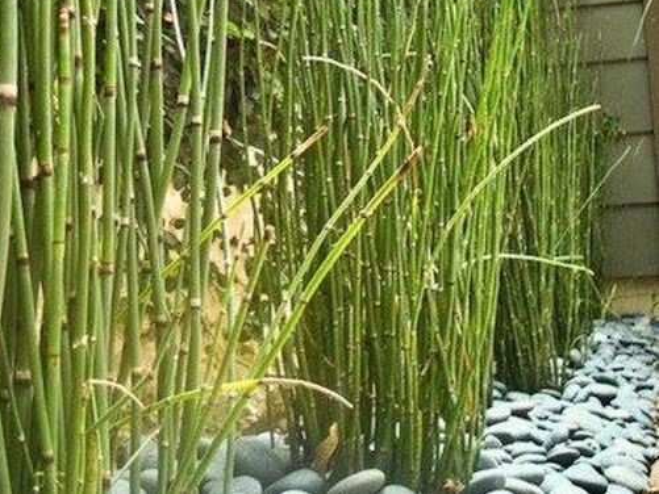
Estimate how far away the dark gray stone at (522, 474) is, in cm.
163.9
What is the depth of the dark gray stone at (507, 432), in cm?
189.4
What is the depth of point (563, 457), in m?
1.785
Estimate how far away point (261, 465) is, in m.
1.516
